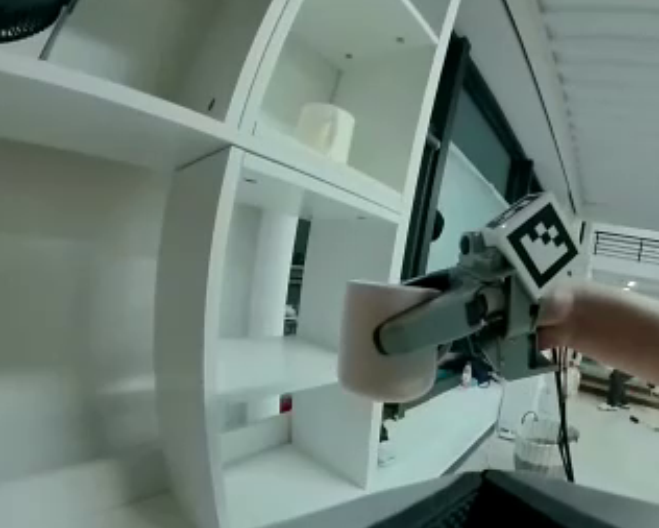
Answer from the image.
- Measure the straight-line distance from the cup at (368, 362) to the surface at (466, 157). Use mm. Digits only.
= 2230
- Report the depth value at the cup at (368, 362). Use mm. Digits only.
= 234
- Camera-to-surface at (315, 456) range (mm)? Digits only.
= 593
